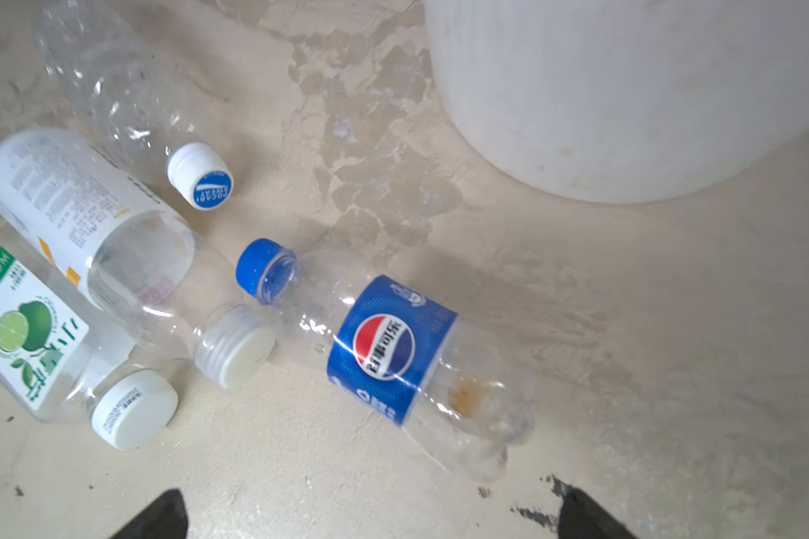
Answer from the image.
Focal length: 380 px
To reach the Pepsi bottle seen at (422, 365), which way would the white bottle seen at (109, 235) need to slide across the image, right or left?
right
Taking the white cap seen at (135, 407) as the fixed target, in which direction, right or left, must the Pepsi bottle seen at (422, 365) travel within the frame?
left
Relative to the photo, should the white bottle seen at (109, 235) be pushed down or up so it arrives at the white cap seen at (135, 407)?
down
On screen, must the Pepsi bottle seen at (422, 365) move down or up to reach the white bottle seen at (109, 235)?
up
